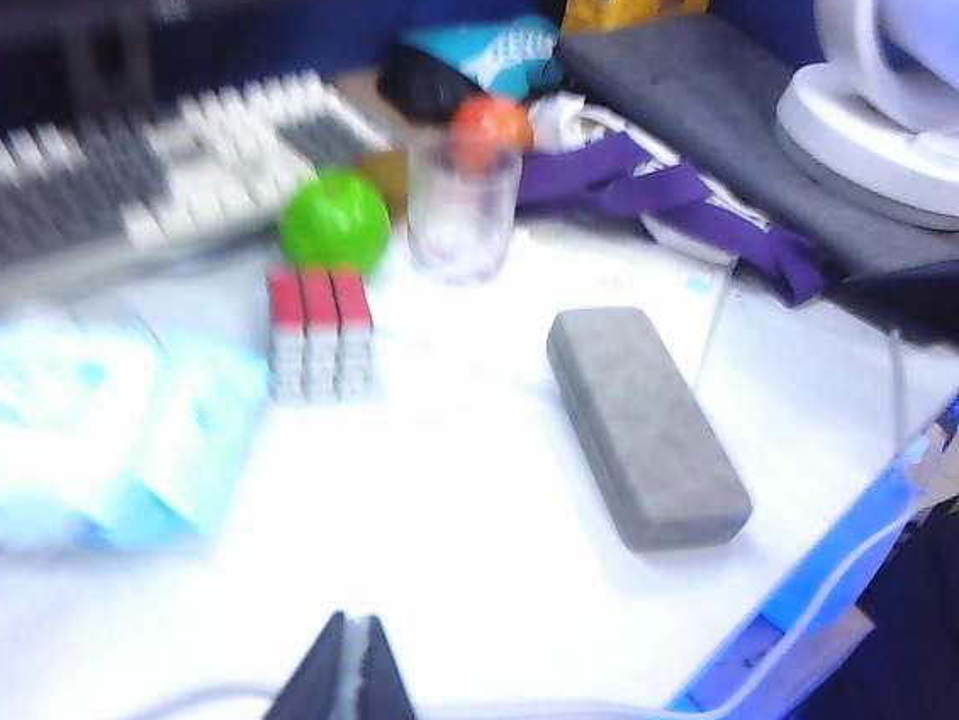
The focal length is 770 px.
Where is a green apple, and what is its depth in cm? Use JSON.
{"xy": [335, 223], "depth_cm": 51.5}
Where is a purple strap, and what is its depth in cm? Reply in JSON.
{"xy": [591, 179], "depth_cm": 59.5}
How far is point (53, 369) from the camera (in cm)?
40.0
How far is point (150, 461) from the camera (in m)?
0.359
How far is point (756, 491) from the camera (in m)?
0.440
